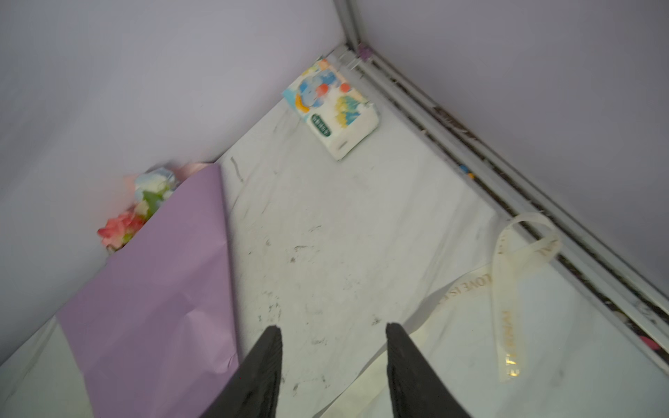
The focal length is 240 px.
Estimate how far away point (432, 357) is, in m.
0.267
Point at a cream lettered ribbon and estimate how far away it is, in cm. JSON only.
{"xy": [512, 266], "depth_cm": 26.2}
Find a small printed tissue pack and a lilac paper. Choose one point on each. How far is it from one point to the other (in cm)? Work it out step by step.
Small printed tissue pack: pixel (340, 115), depth ≈ 33.0 cm
Lilac paper: pixel (147, 324), depth ≈ 34.8 cm
Offset in the image plane ≈ 40.2 cm
Depth offset = 34.8 − 33.0 = 1.8 cm
Total distance = √(offset in the image plane² + depth offset²) = √(40.2² + 1.8²) = 40.2 cm
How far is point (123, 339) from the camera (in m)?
0.342
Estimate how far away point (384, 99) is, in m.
0.398
